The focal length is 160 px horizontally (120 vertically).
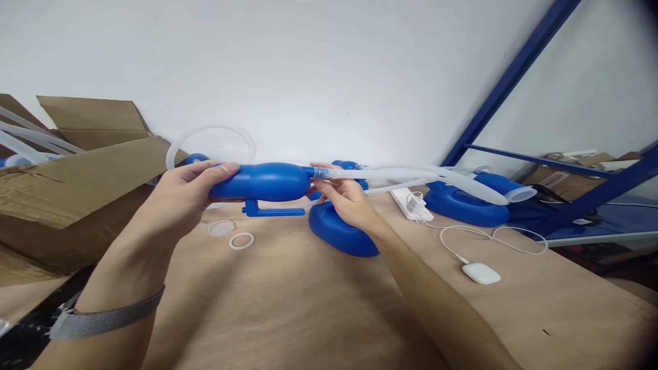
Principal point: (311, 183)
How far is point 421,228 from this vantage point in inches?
18.54

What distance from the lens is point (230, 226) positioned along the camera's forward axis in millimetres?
438

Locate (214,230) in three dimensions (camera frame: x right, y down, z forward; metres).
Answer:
(-0.258, 0.166, 0.423)

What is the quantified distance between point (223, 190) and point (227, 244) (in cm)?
29.6

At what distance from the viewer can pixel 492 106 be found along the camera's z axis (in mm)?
536

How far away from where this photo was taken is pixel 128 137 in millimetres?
454

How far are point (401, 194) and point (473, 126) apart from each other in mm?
415

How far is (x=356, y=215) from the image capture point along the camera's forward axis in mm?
223

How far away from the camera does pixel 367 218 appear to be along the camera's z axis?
0.730ft

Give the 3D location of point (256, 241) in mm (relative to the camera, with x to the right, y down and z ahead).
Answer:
(-136, 192, 397)

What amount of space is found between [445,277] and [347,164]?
1.354 ft

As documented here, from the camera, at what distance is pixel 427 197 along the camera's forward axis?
22.31 inches

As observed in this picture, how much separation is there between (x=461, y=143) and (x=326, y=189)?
0.727 meters

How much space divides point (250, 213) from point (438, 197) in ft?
2.007

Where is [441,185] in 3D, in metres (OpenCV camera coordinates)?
(0.438, 0.010, 0.534)

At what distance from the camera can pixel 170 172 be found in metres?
0.181

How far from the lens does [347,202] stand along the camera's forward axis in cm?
22.3
